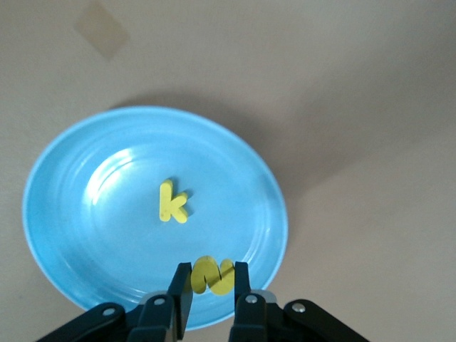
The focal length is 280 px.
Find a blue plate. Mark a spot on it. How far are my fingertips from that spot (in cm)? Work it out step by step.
Where the fingertips would meet: pixel (212, 278), depth ≈ 16.4 cm
Blue plate: pixel (98, 239), depth ≈ 22.9 cm
Forward = object depth − fingertip depth = 22.9 − 16.4 = 6.5 cm
Right of the fingertips ≈ -9.9 cm
Down from the fingertips ≈ -0.8 cm
Straight-line distance = √(forward² + right² + down²) = √(6.5² + (-9.9)² + (-0.8)²) = 11.9 cm
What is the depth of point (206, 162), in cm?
20.8
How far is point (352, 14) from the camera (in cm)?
18.2
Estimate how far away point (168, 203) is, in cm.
21.3
